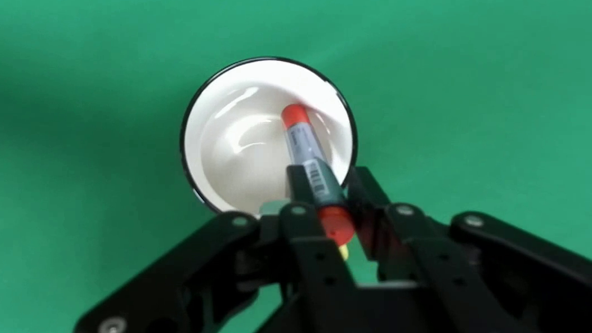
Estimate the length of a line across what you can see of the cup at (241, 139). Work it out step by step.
True span ≈ 9.3 cm
Endpoints: (182, 161), (343, 103)
Span in pixels = √((343 - 182)² + (161 - 103)²) = 171 px
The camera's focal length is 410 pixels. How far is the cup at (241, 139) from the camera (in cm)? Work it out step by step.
Distance = focal length × true span / span in pixels = 410 × 9.3 / 171 = 22.3 cm
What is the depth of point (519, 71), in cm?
32.3
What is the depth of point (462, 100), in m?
0.32
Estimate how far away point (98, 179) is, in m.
0.30
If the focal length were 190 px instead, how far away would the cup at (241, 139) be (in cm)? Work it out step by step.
Distance = focal length × true span / span in pixels = 190 × 9.3 / 171 = 10.3 cm
